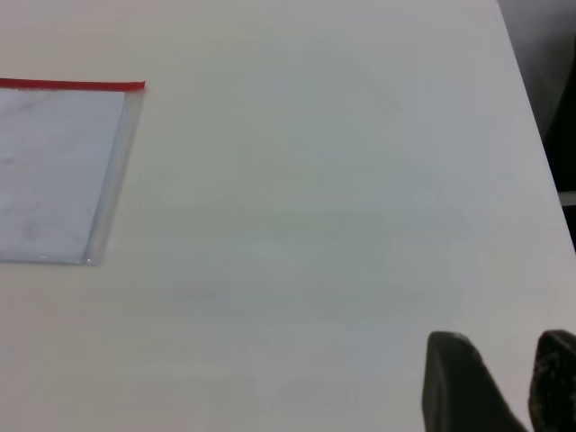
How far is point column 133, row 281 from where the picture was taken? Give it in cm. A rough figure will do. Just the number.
48

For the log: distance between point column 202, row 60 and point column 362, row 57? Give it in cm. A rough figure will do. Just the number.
18

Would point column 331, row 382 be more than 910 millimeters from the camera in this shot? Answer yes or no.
No.

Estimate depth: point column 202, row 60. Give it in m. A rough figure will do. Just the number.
0.63

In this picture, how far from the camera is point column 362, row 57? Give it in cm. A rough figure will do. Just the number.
63

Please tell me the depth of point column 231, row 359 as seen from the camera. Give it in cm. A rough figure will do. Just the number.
45

